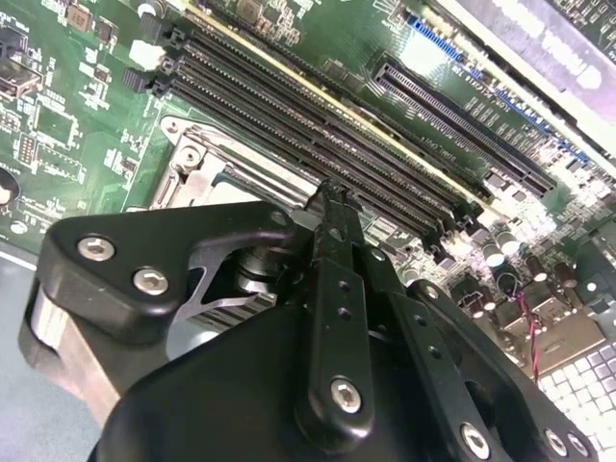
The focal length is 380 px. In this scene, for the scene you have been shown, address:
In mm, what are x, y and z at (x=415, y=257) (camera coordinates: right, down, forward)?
(56, 15, 197)

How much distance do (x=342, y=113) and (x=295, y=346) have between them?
104 millimetres

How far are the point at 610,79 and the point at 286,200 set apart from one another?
0.405 feet

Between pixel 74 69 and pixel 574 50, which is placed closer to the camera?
pixel 574 50

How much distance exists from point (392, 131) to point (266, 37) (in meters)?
0.06

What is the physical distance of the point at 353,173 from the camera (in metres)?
0.17

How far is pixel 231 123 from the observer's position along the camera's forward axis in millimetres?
156

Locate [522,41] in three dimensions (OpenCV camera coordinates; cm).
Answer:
(4.2, -3.6, 7.3)

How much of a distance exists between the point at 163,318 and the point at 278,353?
0.02 m

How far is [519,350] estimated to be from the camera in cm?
20.2

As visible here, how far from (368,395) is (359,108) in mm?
115

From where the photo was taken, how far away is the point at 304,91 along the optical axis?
0.15 m

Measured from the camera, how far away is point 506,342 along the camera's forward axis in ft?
0.66

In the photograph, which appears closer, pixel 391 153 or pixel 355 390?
pixel 355 390

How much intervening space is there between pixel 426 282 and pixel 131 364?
90mm

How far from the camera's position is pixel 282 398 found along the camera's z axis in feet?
0.21

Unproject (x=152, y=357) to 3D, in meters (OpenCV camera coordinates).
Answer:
(-0.028, 0.023, 0.068)

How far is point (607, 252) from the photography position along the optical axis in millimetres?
169

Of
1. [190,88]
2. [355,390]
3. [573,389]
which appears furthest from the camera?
[573,389]

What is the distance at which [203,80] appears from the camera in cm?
14.7

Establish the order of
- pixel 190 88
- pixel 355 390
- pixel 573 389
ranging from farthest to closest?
1. pixel 573 389
2. pixel 190 88
3. pixel 355 390

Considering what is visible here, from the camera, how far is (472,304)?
204 millimetres

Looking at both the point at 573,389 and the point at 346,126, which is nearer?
the point at 346,126
